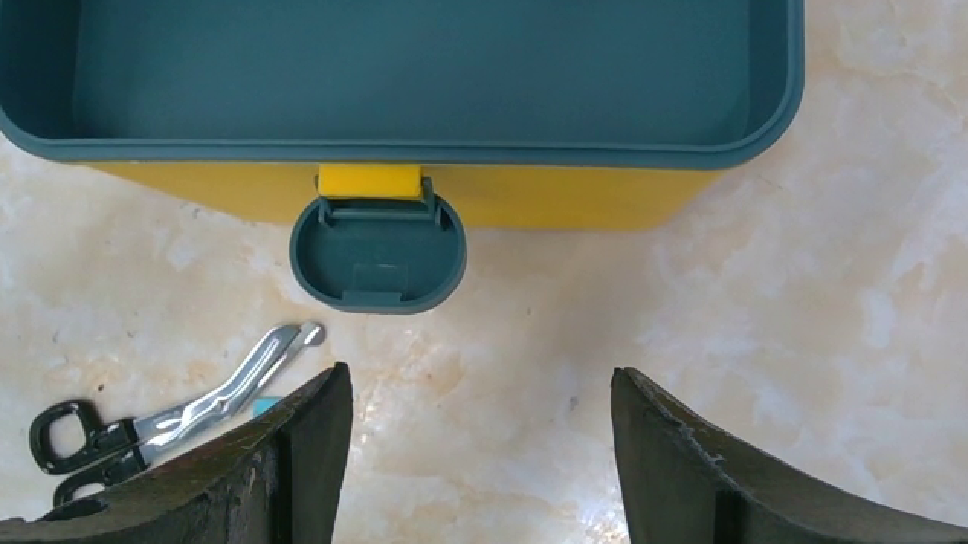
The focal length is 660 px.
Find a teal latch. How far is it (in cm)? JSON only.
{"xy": [377, 248], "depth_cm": 18.3}
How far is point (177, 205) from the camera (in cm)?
30.6
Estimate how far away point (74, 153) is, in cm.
17.3
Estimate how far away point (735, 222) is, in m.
0.287
